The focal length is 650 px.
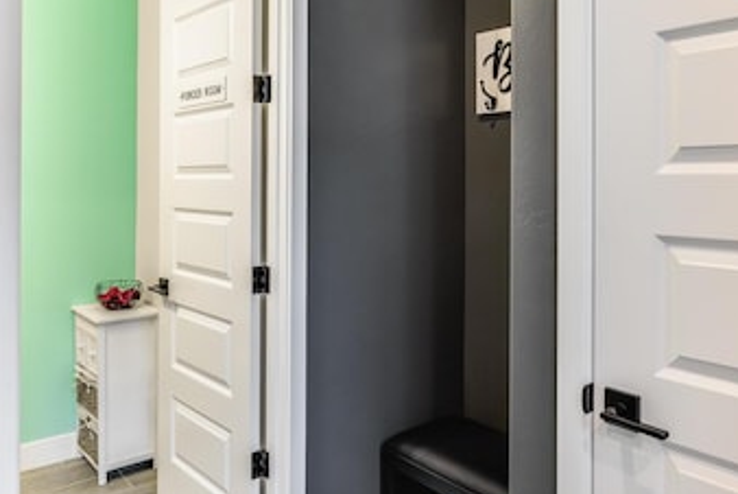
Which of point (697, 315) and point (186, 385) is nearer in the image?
point (697, 315)

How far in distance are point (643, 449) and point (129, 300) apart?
8.63ft

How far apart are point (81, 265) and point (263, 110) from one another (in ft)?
5.60

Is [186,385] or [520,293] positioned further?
[186,385]

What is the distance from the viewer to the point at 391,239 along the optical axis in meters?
2.33

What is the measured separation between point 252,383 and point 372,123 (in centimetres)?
95

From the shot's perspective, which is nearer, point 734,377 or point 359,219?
point 734,377

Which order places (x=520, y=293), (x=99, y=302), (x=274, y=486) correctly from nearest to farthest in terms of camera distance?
1. (x=520, y=293)
2. (x=274, y=486)
3. (x=99, y=302)

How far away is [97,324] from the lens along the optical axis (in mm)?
2963

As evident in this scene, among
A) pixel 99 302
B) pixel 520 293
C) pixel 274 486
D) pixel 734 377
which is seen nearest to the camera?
pixel 734 377

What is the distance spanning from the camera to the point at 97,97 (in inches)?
128

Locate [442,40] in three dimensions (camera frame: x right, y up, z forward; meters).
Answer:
(0.28, 0.79, 2.40)

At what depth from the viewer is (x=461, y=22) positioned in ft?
8.08

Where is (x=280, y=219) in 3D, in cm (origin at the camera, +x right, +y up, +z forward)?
(-28, 9, 206)

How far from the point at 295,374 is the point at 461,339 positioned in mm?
778

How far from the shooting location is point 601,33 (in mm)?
1183

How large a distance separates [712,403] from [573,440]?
296 millimetres

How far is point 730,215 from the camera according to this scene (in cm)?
104

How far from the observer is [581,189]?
1237 mm

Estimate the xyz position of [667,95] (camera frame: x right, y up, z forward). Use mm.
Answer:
(528, 270, 1109)

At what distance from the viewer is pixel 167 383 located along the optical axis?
2.64m

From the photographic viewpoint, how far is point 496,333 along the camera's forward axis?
8.10ft

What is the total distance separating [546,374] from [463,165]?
131 centimetres
